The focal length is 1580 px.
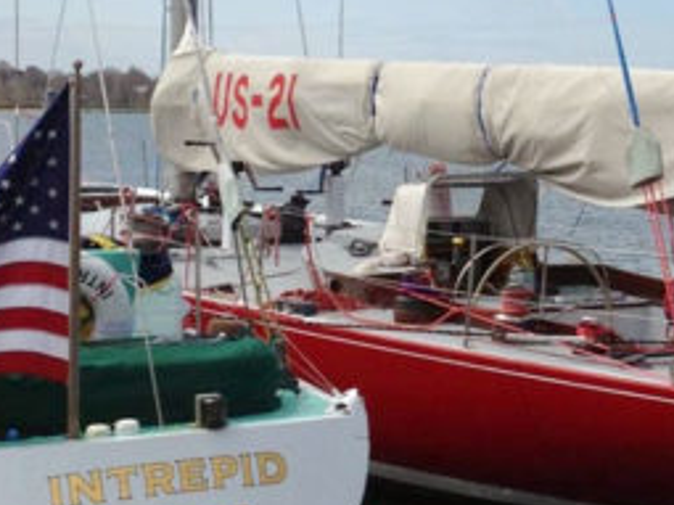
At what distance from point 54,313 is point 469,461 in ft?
17.4

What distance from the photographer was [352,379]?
12.8 m

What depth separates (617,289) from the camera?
14.5m

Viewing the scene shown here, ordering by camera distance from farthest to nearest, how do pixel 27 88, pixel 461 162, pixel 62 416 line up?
pixel 27 88, pixel 461 162, pixel 62 416

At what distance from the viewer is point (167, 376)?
8.54 metres

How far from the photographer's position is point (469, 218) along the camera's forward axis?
14.5 m

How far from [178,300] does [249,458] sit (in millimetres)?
3401

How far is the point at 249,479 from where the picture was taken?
8.13 metres

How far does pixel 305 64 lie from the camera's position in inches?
559

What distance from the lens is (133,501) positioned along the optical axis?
7.87 m

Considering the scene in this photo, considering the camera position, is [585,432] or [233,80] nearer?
[585,432]

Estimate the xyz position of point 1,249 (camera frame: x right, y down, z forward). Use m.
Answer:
(-1.56, -0.02, 7.66)

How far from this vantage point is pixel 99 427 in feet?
26.3

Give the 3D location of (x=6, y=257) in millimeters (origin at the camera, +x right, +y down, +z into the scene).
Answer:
(-1540, 20, 7675)

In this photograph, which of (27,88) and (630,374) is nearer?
(630,374)

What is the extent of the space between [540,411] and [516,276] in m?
2.64

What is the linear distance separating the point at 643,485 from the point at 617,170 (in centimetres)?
235

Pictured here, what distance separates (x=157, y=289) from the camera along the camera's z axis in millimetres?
11443

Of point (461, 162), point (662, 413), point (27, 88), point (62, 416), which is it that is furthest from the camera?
point (27, 88)

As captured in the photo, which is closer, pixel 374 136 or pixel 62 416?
pixel 62 416

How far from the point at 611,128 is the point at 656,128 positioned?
0.38 meters

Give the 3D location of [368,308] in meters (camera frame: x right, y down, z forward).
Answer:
(0.27, 0.47, 13.60)

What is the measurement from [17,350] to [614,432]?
192 inches
